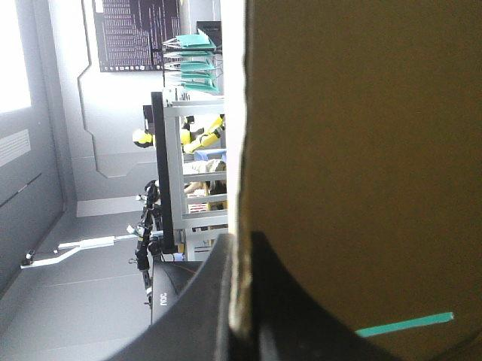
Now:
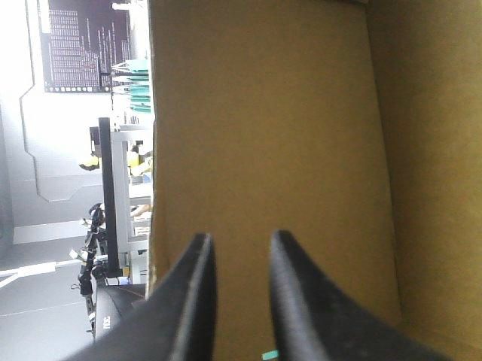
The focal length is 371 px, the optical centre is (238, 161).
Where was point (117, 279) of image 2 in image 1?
[173, 255]
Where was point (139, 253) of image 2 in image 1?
[193, 230]
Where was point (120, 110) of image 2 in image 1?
[172, 87]
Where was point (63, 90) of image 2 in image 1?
[117, 69]
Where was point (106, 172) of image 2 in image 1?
[160, 148]
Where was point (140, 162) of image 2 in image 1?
[191, 140]
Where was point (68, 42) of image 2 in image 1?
[120, 21]
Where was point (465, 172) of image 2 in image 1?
out of view
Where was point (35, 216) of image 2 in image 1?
[95, 191]
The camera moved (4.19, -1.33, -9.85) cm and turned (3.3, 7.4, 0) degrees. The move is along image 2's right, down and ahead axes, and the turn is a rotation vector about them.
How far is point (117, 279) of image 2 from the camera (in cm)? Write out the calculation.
Same point in image 1: (173, 255)
Lens distortion: small
With the camera's turn undone = (173, 255) rotated by (-3.3, -7.4, 0) degrees = (121, 282)
Parallax in x = 121 − 117 = 4 px, too small to triangulate
Depth by eye ≈ 213.5 cm
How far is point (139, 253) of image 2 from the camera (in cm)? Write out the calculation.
Same point in image 1: (193, 230)
Lens distortion: small
With the camera's turn undone = (193, 230) rotated by (-3.3, -7.4, 0) degrees = (142, 254)
Parallax in x = 142 − 139 = 3 px, too small to triangulate
Depth by eye ≈ 207.5 cm
